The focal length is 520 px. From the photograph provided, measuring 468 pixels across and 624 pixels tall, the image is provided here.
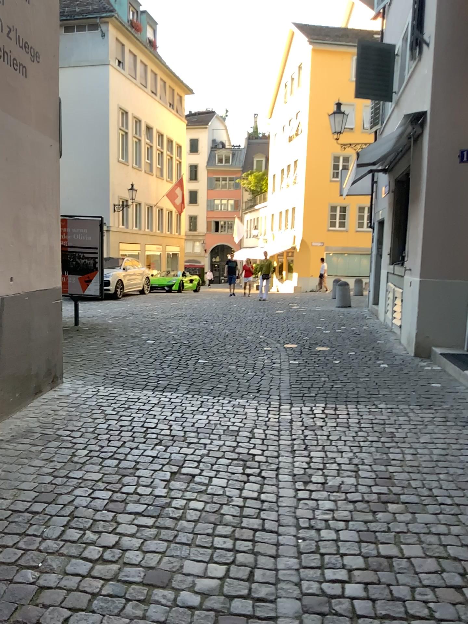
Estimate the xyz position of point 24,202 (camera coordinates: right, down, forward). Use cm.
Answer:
(-158, -78, 394)

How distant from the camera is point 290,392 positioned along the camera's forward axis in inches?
195

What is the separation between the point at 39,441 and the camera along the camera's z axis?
3414mm

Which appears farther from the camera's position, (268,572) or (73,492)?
(73,492)

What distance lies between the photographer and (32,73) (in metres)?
4.00

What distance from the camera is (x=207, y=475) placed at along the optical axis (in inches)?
121

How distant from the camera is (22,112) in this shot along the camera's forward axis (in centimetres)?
386

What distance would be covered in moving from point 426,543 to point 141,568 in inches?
50.6

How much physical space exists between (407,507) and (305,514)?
55cm

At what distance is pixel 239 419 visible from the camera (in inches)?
163

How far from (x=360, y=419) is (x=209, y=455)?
1.41 meters

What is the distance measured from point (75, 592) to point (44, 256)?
288 cm

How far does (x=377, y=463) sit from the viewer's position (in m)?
3.29

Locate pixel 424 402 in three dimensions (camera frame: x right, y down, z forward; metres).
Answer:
(1.70, 0.86, 4.62)

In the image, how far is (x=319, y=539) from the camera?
7.97 ft

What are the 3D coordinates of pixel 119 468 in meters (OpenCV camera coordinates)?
(-0.67, 0.96, 3.06)

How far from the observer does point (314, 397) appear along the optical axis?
4781mm

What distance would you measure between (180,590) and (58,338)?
10.4ft

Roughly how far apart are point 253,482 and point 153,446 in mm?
788
